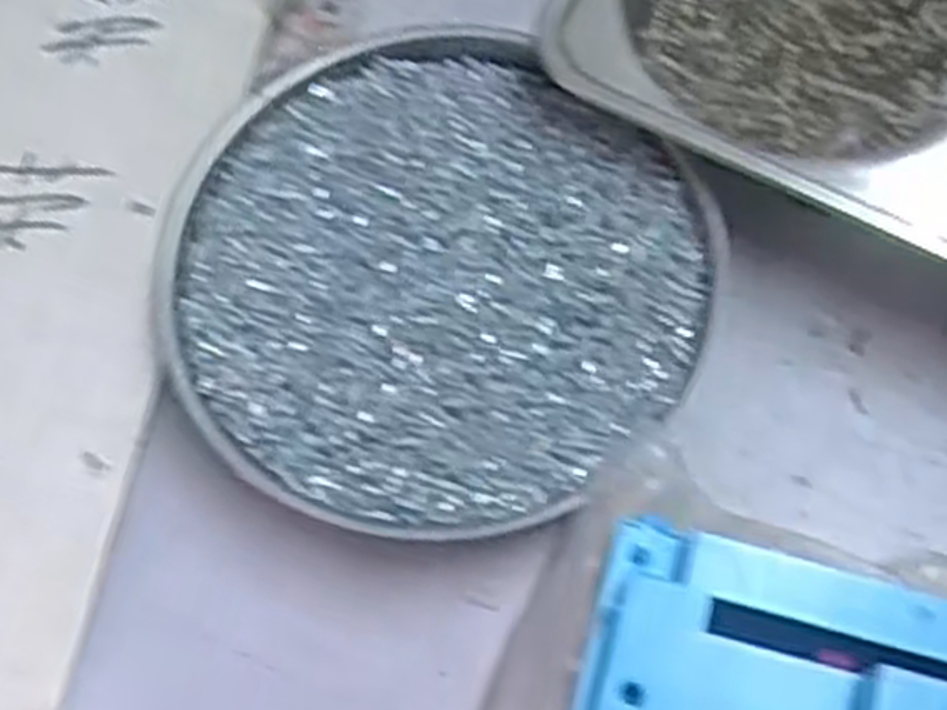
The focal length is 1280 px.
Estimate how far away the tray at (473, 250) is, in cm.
32.6
